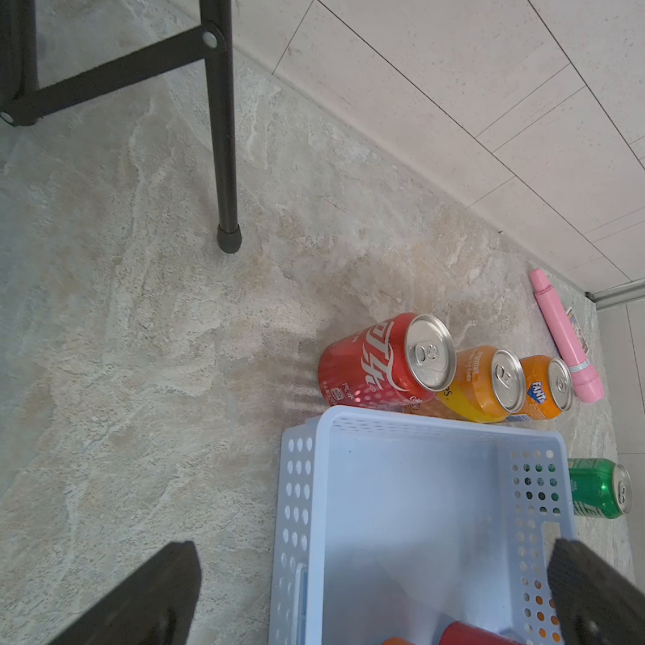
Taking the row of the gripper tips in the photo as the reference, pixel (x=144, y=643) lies below it.
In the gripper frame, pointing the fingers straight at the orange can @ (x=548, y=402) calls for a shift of 172 mm to the right and 137 mm down.
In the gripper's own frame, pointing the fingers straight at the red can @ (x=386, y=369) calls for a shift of 7 mm to the right and 51 mm down.
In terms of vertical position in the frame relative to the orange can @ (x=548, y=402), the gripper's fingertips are further down.
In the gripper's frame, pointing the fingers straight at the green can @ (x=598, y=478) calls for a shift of 254 mm to the right and 241 mm down.
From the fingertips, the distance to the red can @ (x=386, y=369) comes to 174 mm.
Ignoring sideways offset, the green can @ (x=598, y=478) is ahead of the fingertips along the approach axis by 256 mm.
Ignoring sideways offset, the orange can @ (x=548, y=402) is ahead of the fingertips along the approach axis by 248 mm.
